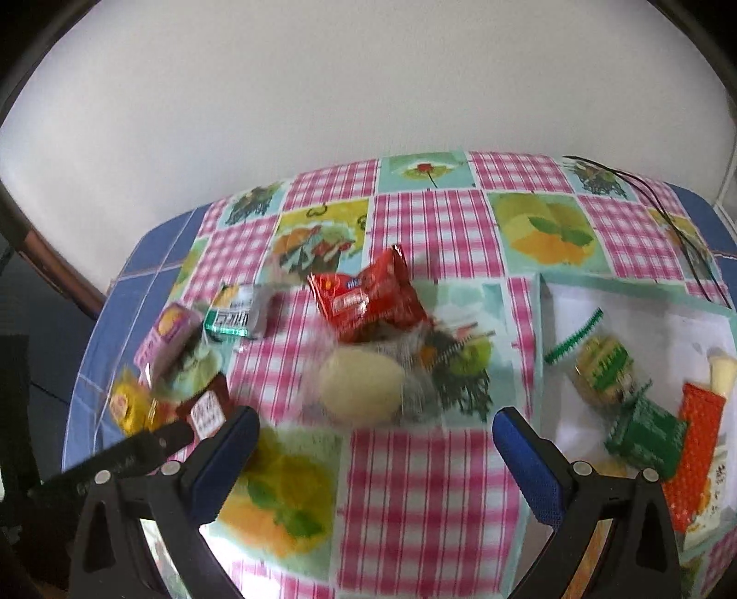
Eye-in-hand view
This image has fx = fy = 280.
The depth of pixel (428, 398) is 19.1 cm.
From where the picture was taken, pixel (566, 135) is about 26.4 cm away.
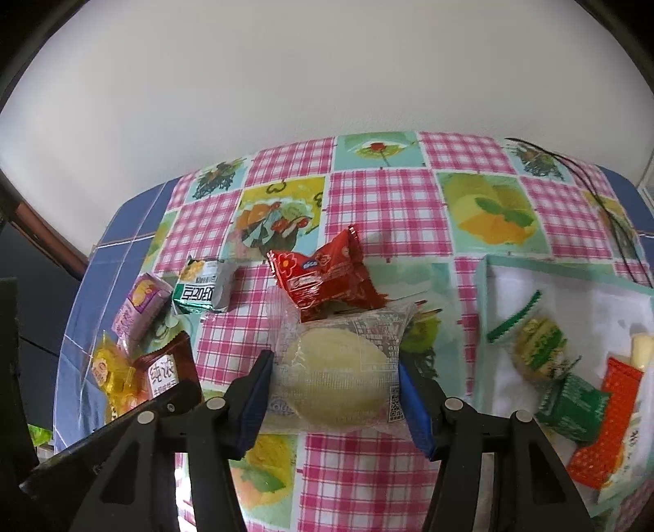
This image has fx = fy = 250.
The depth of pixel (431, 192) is 24.5 cm.
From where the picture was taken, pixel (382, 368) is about 10.8 cm away.
